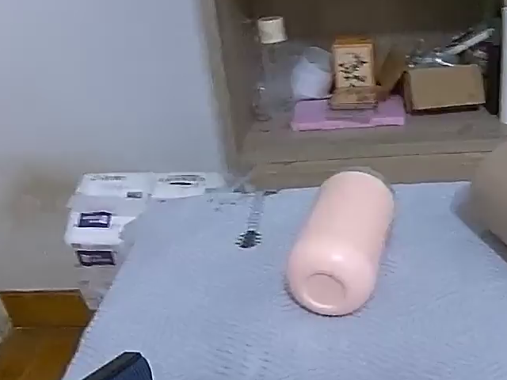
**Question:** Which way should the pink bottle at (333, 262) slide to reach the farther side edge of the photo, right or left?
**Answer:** Left.

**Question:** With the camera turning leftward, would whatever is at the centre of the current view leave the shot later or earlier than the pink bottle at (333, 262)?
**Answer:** Later.

